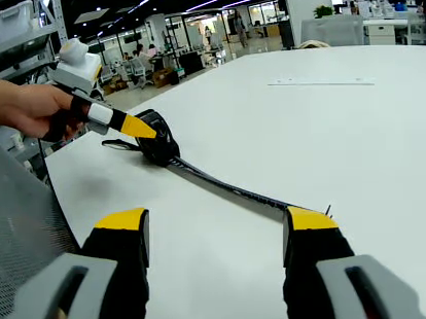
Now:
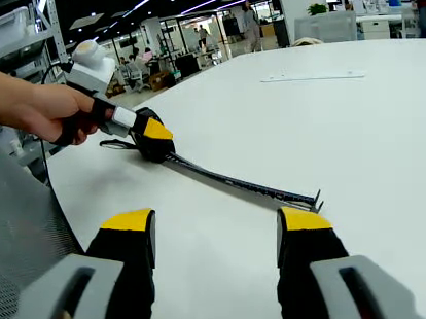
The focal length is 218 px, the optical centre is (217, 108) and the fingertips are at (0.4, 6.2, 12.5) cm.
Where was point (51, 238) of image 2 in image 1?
[51, 238]
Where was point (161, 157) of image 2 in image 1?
[165, 161]
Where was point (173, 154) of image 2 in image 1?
[178, 159]
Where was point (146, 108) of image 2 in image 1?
[151, 110]
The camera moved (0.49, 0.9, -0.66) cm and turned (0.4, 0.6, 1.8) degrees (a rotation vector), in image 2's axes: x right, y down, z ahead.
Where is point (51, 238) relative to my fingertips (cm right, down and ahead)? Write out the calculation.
In image 1: (51, 238)
Lens distortion: too large to triangulate
Depth by eye ≈ 19.1 cm
Right of the camera ≈ -22.4 cm
Down from the camera ≈ 17.6 cm
Offset = (right, down, depth) - fingertips = (-22.4, 17.6, 19.1) - (0.4, 6.2, 12.5) = (-22.8, 11.4, 6.6) cm
Would closing now pinch that exact spot? no
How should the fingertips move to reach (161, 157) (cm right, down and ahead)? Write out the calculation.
In image 1: (165, 161)
Lens distortion: small
Corrected for the turn = (165, 161) rotated by (-0.4, -0.6, -1.8) degrees = (164, 164)
Disparity in y = 164 - 157 = 7 px, too small to triangulate
Depth by eye ≈ 33.9 cm
Right of the camera ≈ -9.1 cm
Down from the camera ≈ 8.0 cm
Offset = (right, down, depth) - fingertips = (-9.1, 8.0, 33.9) - (0.4, 6.2, 12.5) = (-9.5, 1.8, 21.4) cm
Would closing now pinch that exact spot? no
